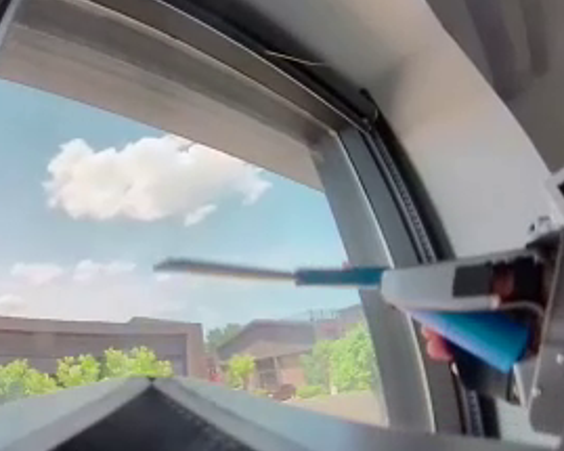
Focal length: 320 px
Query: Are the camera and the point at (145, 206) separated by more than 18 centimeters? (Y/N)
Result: Y.
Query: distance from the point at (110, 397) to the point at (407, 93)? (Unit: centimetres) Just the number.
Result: 91.1
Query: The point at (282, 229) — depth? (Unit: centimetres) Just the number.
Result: 64.7
